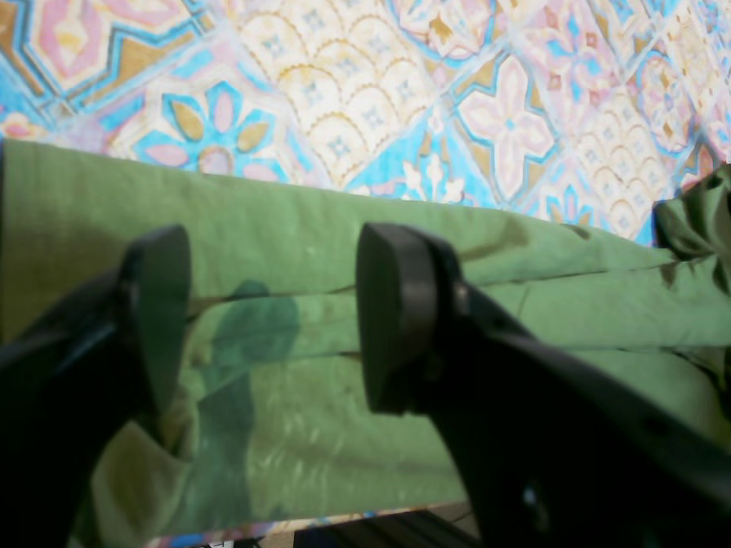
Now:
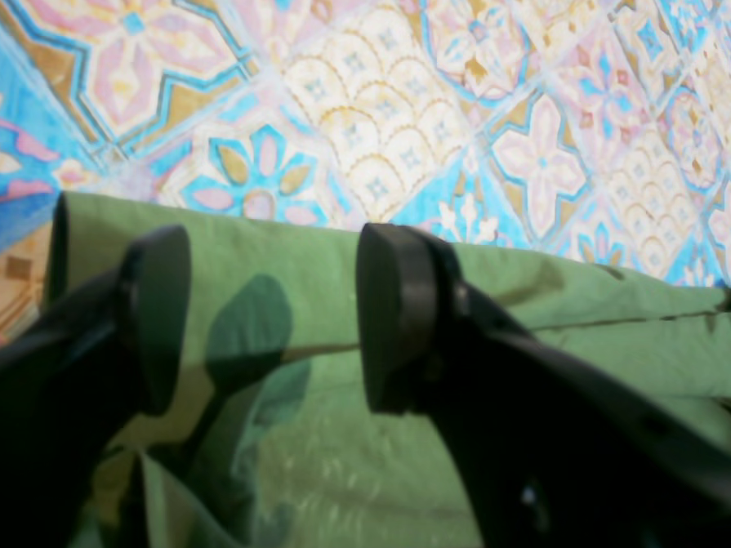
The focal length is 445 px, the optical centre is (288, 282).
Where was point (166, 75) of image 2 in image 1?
[115, 28]
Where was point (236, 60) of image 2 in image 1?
[189, 15]
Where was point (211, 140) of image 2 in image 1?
[165, 96]
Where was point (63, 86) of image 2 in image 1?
[5, 37]
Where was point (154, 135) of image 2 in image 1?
[105, 90]
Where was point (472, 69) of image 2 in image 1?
[436, 29]
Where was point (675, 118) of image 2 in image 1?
[646, 81]
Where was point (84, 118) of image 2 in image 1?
[29, 70]
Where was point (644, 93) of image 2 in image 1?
[613, 56]
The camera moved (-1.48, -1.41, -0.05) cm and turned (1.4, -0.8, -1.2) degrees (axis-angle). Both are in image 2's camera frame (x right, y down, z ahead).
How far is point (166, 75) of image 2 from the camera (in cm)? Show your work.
Same point in image 1: (115, 28)
Lens distortion: small
Corrected for the turn = (115, 28) rotated by (-1.4, 0.8, 1.2) degrees = (130, 40)
Parallax in x = 130 - 166 = -36 px
Pixels from centre = 130 - 288 = -158 px
Depth = (focal length * move right - pixels from centre * move ahead) / parallax = (445 * (-1.48) - (-158) * (-0.05)) / (-36) = (-658.6 - 7.9) / (-36) = -666.5 / (-36) = 18.5 cm
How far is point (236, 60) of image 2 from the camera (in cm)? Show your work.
Same point in image 1: (189, 15)
Lens distortion: small
Corrected for the turn = (189, 15) rotated by (-1.4, 0.8, 1.2) degrees = (202, 28)
Parallax in x = 202 - 236 = -34 px
Pixels from centre = 202 - 288 = -86 px
Depth = (focal length * move right - pixels from centre * move ahead) / parallax = (445 * (-1.48) - (-86) * (-0.05)) / (-34) = (-658.6 - 4.3) / (-34) = -662.9 / (-34) = 19.5 cm
